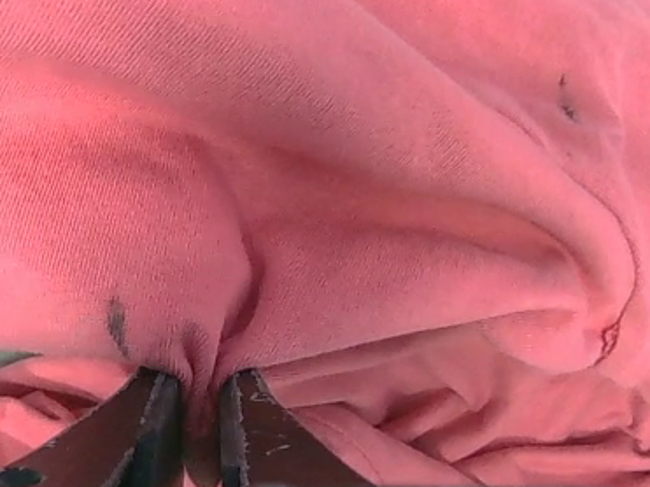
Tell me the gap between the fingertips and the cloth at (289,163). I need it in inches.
1.8
